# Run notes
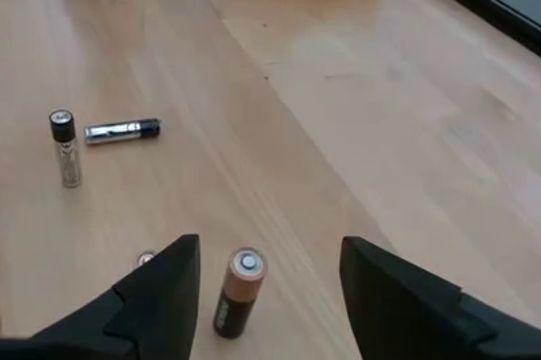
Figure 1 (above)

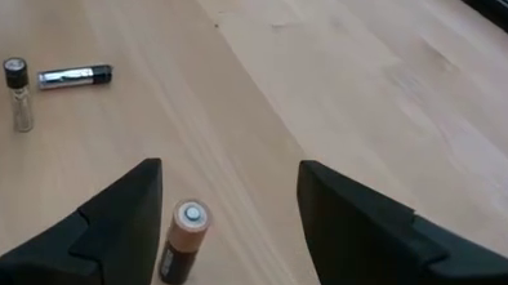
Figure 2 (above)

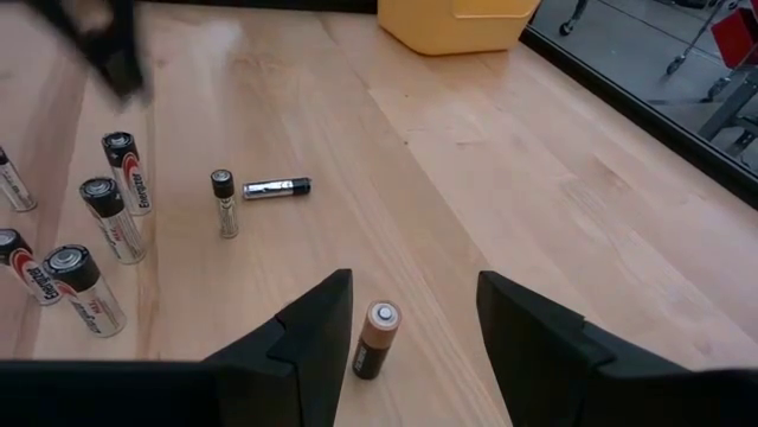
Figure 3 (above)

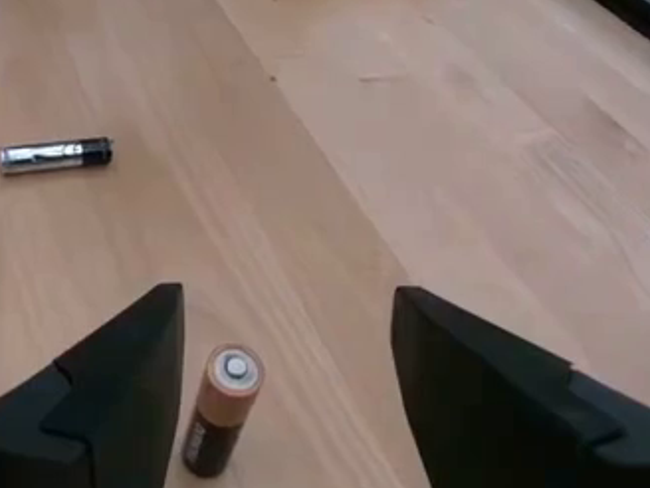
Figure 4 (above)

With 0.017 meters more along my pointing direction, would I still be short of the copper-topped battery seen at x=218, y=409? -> yes
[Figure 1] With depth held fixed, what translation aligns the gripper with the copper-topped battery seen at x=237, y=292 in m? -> left: 0.009 / down: 0.038
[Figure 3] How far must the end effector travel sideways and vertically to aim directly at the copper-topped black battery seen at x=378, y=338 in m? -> left: 0.012 / down: 0.043
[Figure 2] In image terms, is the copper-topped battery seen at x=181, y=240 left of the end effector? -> yes
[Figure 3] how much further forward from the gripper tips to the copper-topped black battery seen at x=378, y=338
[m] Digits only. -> 0.030
